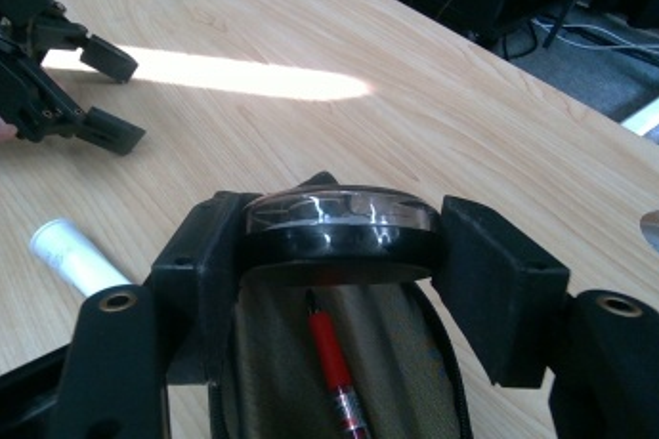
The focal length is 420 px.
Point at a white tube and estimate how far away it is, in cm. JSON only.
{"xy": [63, 247], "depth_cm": 22.1}
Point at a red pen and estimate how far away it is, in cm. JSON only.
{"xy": [333, 361], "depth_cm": 20.3}
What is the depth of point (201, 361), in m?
0.07
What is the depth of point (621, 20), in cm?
165.3
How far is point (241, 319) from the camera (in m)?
0.22
